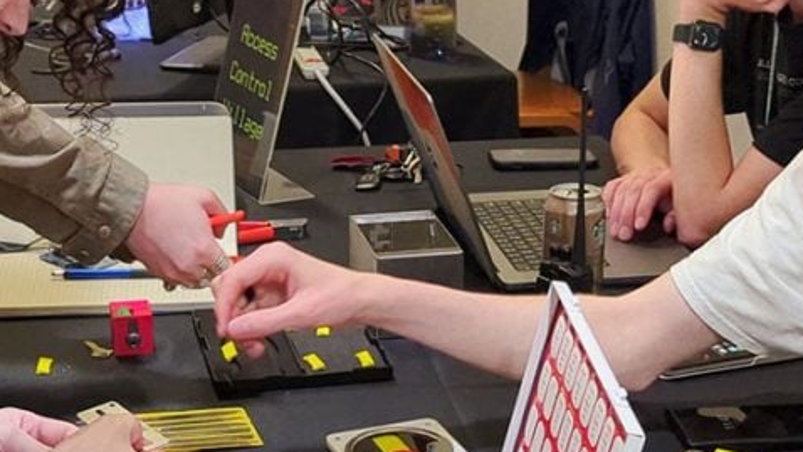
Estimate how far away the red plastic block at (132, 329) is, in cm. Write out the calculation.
Opposite edges: (132, 299), (132, 359)
True size ≈ 6.6 cm
Size in pixels = 359 − 299 = 60 px
Focal length ≈ 1450 px
Distance = focal length × true size ÷ size in pixels = 1450 × 6.6 ÷ 60 = 159.5 cm
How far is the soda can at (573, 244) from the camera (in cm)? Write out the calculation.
Opposite edges: (579, 183), (573, 287)
True size ≈ 12.6 cm
Size in pixels = √((579 − 573)² + (287 − 183)²) = 104 px
Distance = focal length × true size ÷ size in pixels = 1450 × 12.6 ÷ 104 = 175.7 cm
